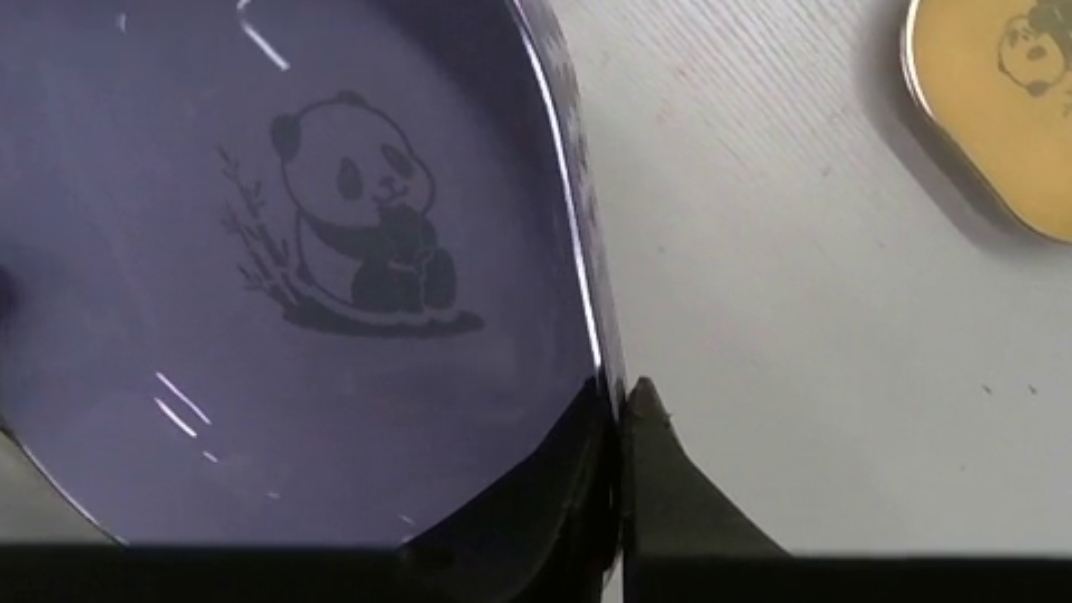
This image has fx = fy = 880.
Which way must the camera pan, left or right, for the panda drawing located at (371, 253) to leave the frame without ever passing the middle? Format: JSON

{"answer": "right"}

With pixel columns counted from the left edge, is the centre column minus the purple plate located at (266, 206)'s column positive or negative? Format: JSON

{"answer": "positive"}

